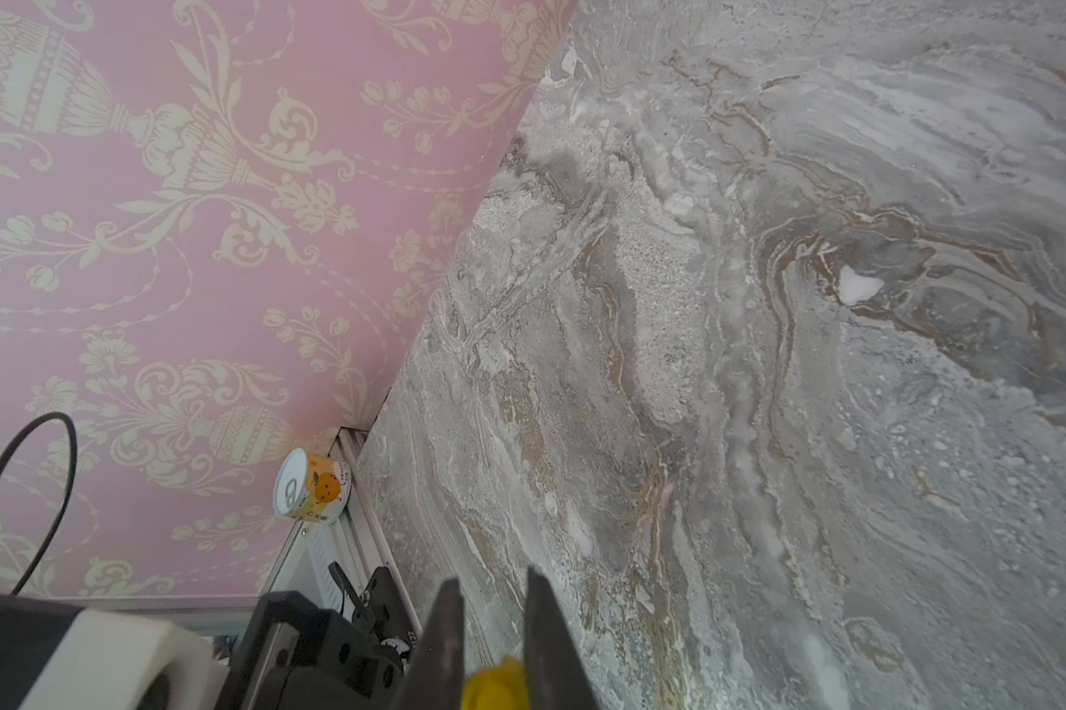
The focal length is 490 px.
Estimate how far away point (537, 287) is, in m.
0.451
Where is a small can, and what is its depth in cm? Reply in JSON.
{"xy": [312, 483], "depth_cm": 57.9}
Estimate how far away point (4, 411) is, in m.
0.486
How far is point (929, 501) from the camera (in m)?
0.218
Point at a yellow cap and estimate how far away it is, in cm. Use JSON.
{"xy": [498, 678], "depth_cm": 8.0}
